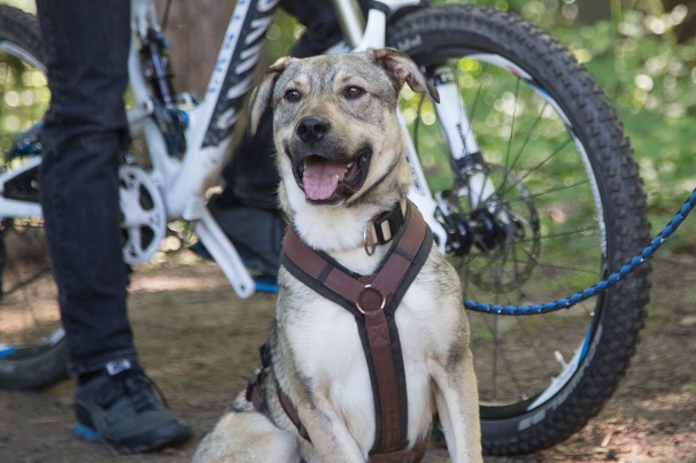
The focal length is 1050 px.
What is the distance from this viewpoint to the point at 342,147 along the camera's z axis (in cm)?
259

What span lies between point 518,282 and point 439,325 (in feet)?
2.83

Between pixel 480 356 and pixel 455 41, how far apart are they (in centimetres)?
142

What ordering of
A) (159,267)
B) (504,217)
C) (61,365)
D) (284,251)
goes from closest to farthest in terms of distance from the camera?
(284,251) < (504,217) < (61,365) < (159,267)

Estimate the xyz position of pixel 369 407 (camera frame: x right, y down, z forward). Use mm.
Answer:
(53, 430, 2594)

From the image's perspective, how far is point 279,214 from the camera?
148 inches

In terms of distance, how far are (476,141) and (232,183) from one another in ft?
3.23

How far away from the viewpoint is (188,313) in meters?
5.42

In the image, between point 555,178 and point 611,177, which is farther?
point 555,178

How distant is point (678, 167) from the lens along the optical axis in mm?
6612

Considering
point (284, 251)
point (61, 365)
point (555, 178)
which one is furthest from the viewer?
point (555, 178)

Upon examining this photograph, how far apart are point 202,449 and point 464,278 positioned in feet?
3.55

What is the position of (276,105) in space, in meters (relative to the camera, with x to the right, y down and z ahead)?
(-0.20, -0.35, 2.92)

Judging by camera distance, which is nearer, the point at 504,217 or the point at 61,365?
the point at 504,217

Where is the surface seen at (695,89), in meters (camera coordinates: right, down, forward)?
(2.59, -1.06, 7.73)

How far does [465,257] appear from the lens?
3.35 metres

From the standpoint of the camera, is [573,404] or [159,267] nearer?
[573,404]

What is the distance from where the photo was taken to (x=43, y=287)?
4.65 m

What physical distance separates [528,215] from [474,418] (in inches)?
37.4

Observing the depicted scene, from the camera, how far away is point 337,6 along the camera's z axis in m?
3.31

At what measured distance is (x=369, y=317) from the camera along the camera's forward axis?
8.23 feet

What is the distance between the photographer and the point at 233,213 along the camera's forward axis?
12.5 feet

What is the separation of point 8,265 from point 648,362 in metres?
2.67
